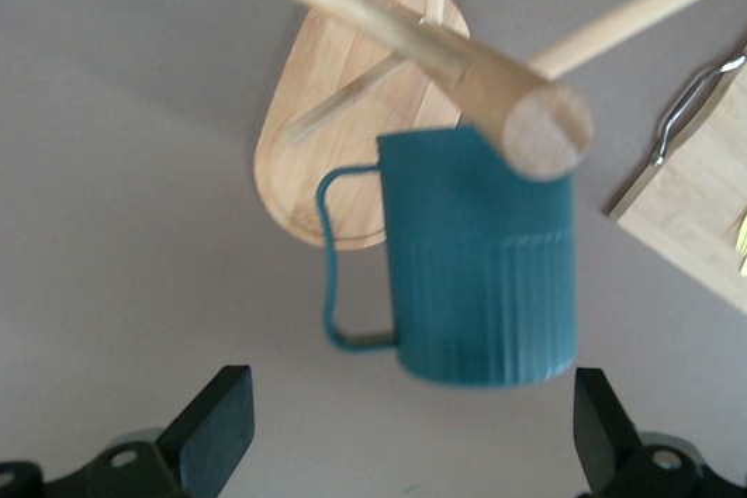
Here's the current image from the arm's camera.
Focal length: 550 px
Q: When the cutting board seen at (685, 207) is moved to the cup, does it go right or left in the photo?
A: left
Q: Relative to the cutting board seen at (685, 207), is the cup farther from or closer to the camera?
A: closer
